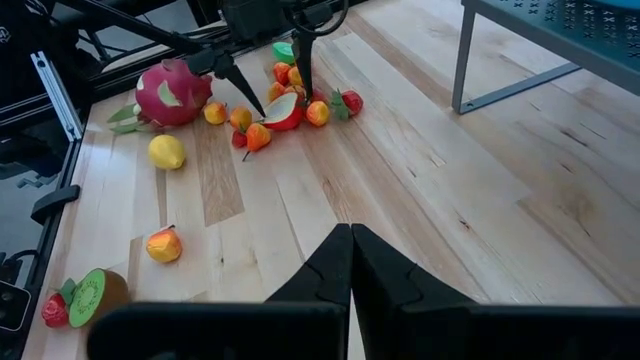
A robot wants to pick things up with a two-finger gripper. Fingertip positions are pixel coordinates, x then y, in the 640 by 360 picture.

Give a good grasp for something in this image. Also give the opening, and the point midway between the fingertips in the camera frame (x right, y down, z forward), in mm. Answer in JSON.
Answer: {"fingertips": [[151, 173], [193, 146]], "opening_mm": 64, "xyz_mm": [-196, -29, 427]}

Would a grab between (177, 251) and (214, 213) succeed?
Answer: No

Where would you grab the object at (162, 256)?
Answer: [[148, 271], [189, 231]]

